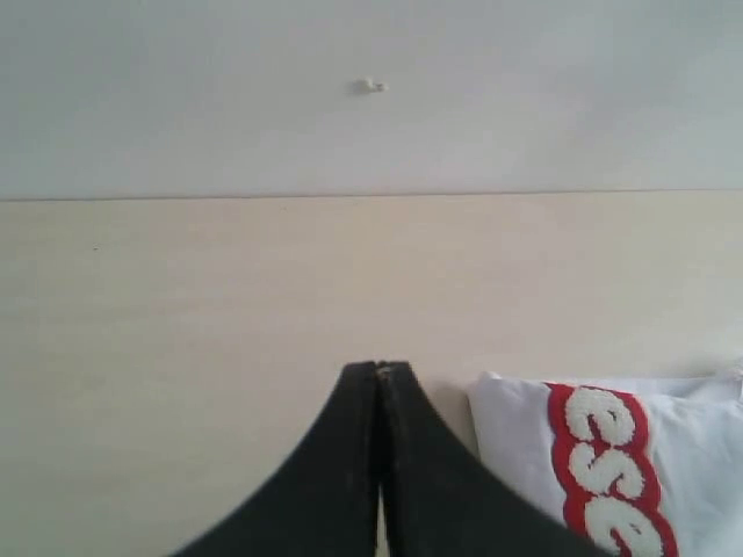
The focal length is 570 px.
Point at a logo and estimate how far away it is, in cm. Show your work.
Pixel: (605, 472)
Edge pixels: (560, 482), (650, 461)
Apparent size = sqrt((650 - 560)^2 + (482 - 461)^2) = 92 px
True size: about 6.1 cm
Distance from the camera = focal length * true size / apparent size = 570 * 6.1 / 92 = 37.8 cm
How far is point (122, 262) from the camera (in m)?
0.419
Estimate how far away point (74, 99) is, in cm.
35.9
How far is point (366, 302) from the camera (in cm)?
45.2
